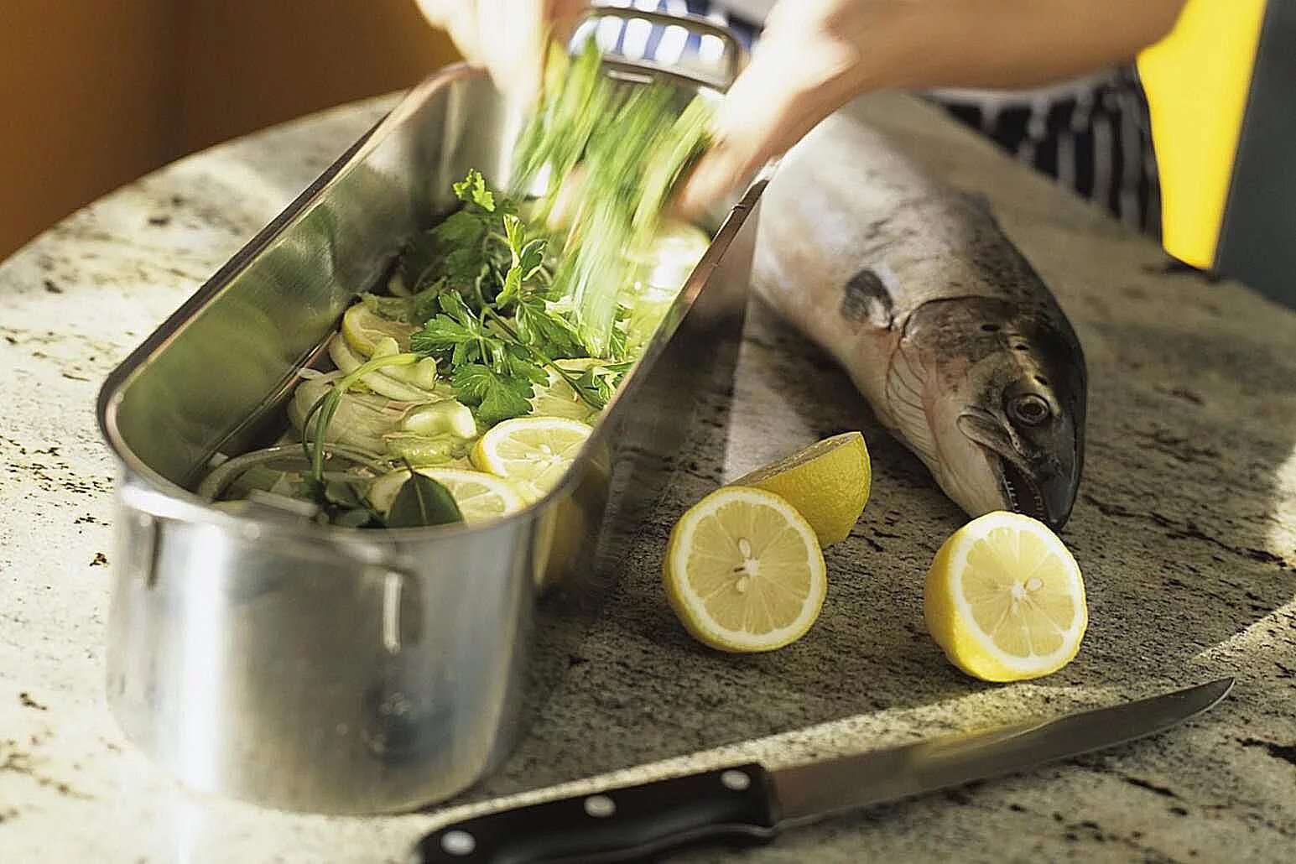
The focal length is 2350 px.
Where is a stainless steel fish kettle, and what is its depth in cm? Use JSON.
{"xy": [371, 606], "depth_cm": 80.9}
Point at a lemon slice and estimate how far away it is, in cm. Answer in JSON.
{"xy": [1006, 599], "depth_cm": 95.6}
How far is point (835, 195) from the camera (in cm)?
124.5
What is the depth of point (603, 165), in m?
1.105
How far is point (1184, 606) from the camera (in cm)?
103.8
